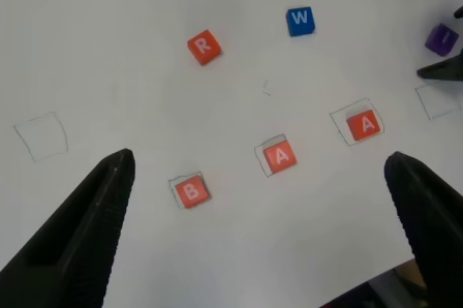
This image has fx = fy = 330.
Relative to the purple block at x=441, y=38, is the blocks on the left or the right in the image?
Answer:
left
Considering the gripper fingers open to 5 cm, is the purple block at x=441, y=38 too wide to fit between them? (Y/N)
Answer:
N
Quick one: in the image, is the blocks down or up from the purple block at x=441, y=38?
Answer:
down
